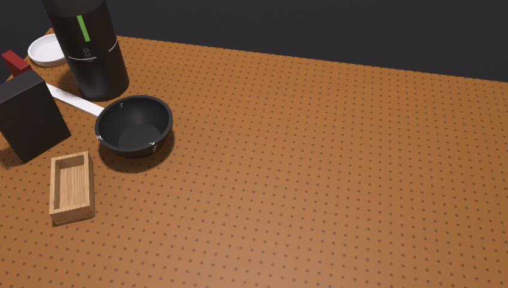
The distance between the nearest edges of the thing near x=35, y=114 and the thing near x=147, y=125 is 4 centimetres.
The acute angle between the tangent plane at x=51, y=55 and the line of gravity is 90 degrees.
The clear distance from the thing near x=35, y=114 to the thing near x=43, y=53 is 12 centimetres.
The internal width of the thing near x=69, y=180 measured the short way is 3 centimetres.
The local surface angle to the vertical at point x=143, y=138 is 90 degrees.
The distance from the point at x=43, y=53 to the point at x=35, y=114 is 20 centimetres.
